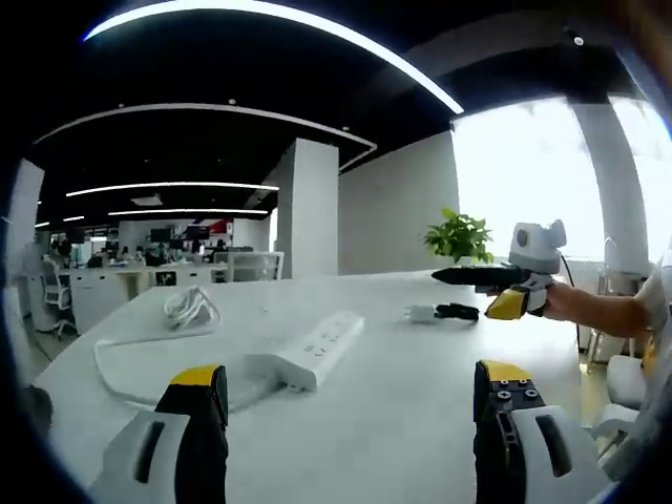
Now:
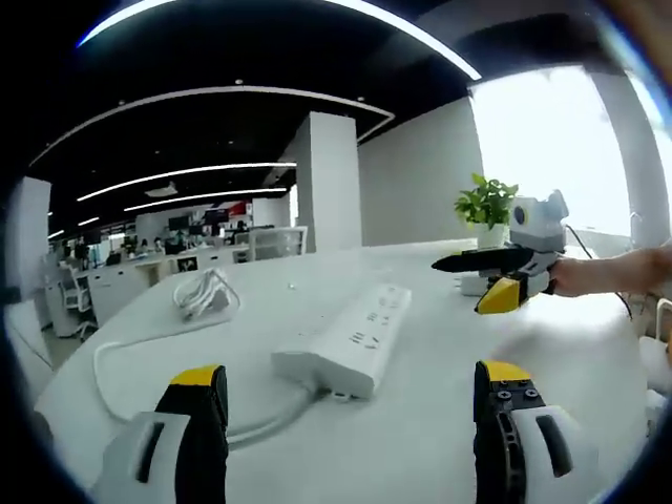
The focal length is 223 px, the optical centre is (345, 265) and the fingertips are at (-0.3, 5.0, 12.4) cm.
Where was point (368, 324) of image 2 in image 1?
[319, 340]
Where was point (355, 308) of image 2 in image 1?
[314, 328]
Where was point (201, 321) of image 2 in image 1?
[187, 331]
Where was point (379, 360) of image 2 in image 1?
[324, 366]
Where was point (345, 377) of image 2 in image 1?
[299, 374]
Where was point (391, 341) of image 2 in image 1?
[337, 354]
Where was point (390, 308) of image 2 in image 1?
[341, 329]
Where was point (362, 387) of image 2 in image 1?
[310, 383]
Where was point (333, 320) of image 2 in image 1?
[295, 335]
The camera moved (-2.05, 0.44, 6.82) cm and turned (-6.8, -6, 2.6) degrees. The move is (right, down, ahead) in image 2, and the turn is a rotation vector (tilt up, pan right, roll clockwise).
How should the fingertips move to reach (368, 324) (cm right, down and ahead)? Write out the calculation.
Same point in image 1: (319, 340)
Lens distortion: small
Without the rotation = (319, 340) rotated by (6.8, 6, -2.6) degrees = (346, 312)
Disparity in x = 346 − 368 = -22 px
Pixels from centre = 346 − 345 = 1 px
Depth = (focal length × move right − pixels from centre × move ahead) ÷ disparity = (223 × (-2.05) − 1 × 6.82) ÷ (-22) = (-457.15 − 6.82) ÷ (-22) = -463.97 ÷ (-22) = 21.1 cm
Right of the camera ≈ 2.2 cm
Down from the camera ≈ 5.8 cm
From the fingertips = (right, down, depth) − fingertips = (2.2, 5.8, 21.1) − (-0.3, 5.0, 12.4) = (2.5, 0.8, 8.7) cm
Between the fingers? no
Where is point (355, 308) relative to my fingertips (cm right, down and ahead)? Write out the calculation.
Same point in image 1: (314, 328)
Lens distortion: too large to triangulate
Estimated depth ≈ 23.6 cm
Right of the camera = (x − centre x) × depth ÷ focal length = (355 − 345) × 23.6 ÷ 223 = 1.1 cm
Down from the camera = (y − centre y) × depth ÷ focal length = (308 − 265) × 23.6 ÷ 223 = 4.6 cm
From the fingertips = (right, down, depth) − fingertips = (1.1, 4.6, 23.6) − (-0.3, 5.0, 12.4) = (1.4, -0.4, 11.2) cm
Between the fingers? no
